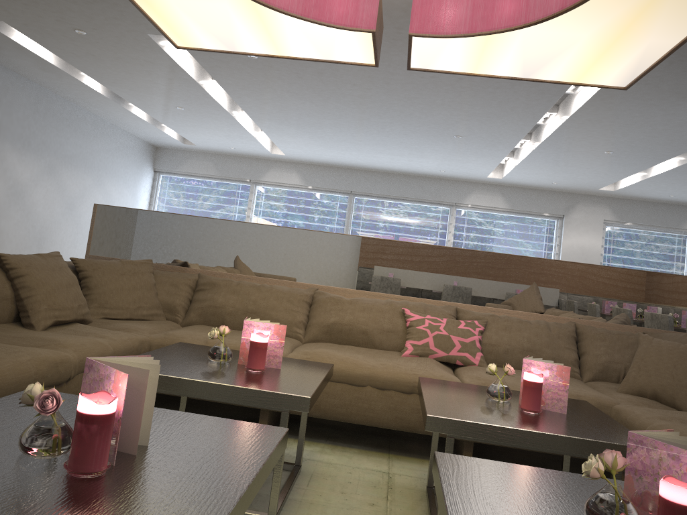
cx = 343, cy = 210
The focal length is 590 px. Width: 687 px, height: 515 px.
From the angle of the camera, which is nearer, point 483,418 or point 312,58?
point 483,418

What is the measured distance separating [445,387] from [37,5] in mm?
4225

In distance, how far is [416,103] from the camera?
586cm

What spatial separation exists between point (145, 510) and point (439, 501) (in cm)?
56

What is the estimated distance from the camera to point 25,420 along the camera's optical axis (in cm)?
122

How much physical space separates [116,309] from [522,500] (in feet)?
7.84

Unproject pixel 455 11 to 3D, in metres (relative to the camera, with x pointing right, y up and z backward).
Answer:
(0.51, 0.90, -2.68)

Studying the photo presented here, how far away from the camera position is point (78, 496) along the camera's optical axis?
90 centimetres

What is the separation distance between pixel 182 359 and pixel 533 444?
47.1 inches

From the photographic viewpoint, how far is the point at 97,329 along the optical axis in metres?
2.64

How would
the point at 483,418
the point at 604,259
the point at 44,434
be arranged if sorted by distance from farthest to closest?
the point at 604,259 > the point at 483,418 > the point at 44,434

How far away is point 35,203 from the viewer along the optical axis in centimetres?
728

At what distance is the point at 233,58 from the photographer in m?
5.20

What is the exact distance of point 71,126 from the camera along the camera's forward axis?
785 cm

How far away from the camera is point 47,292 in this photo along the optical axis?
2.54 m

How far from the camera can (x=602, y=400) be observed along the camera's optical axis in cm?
255

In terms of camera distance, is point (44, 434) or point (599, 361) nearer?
point (44, 434)

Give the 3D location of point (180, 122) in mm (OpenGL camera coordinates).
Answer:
(-2252, 1220, -8178)

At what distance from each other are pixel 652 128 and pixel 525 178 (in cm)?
334

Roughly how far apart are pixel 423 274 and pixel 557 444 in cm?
184

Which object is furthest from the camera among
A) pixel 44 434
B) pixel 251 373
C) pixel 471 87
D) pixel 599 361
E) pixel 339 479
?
pixel 471 87

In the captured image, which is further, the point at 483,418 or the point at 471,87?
the point at 471,87

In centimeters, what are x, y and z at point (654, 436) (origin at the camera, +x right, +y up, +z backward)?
(58, -42, -111)
